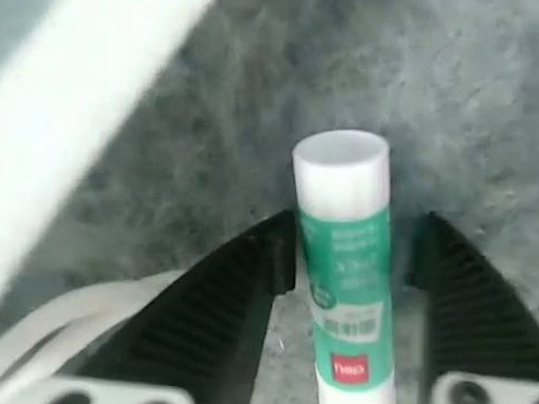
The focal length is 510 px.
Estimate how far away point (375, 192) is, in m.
0.114
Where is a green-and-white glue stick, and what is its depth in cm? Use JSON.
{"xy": [343, 172], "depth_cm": 10.9}
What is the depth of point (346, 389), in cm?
13.0
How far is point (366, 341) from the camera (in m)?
0.125
